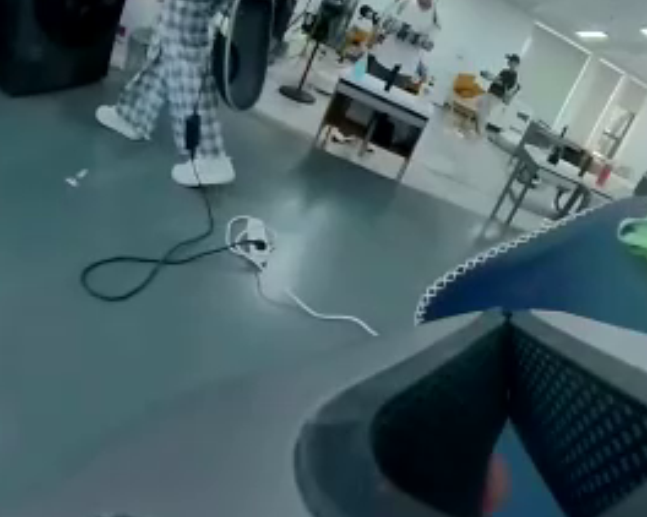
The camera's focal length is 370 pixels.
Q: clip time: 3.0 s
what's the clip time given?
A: 3.0 s
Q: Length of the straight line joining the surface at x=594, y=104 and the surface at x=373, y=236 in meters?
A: about 5.00 m
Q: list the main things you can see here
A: person in checked pants, cables, power strip, tables, dark gripper, blue object with white stitched edge
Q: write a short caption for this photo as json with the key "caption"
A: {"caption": "a tilted view of a workspace with cables on the floor and a person in checked pants walking by"}
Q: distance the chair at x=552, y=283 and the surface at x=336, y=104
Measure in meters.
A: about 2.08 m
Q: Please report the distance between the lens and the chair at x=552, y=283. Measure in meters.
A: about 0.30 m
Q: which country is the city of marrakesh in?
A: marrakesh is in morocco.
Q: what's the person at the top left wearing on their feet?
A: white shoes
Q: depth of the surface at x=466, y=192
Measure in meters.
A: about 2.99 m
